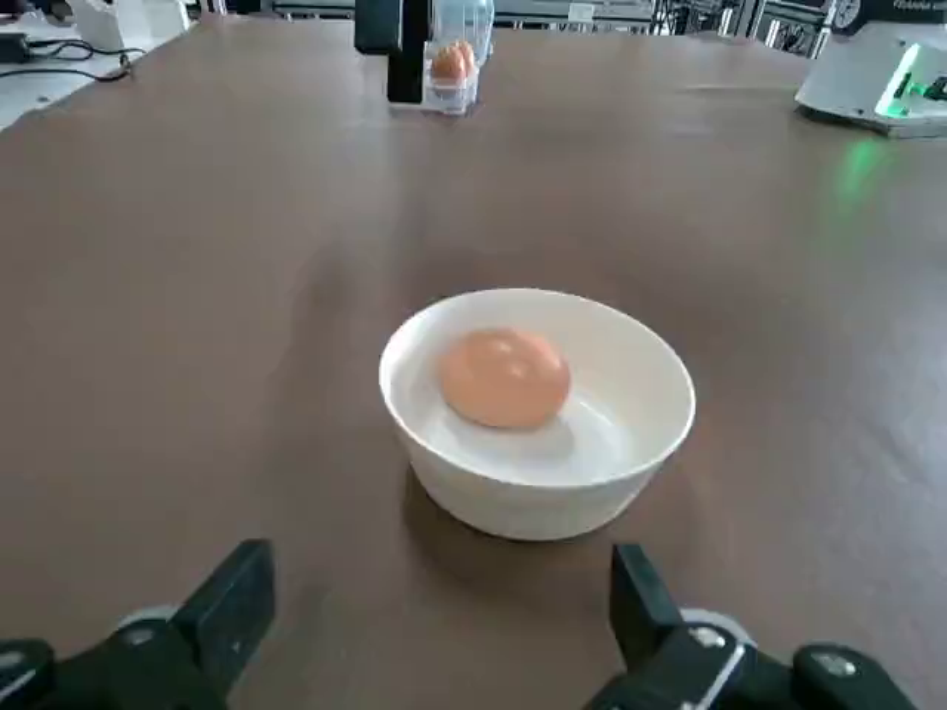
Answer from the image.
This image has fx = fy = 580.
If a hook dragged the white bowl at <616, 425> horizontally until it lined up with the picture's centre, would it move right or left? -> left
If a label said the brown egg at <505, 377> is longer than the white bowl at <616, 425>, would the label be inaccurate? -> yes
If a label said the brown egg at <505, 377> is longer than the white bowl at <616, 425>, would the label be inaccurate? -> yes
